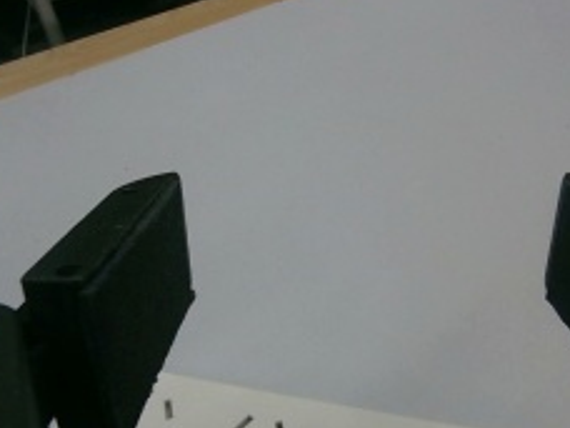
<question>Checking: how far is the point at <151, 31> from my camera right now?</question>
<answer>Roughly 20.6 inches from the viewpoint.</answer>
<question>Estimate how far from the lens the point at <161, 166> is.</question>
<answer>It's roughly 14.2 inches from the lens.</answer>
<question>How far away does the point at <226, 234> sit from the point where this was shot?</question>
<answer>Roughly 12.2 inches from the viewpoint.</answer>
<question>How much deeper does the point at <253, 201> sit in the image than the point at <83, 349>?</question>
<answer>Something like 9.9 inches.</answer>
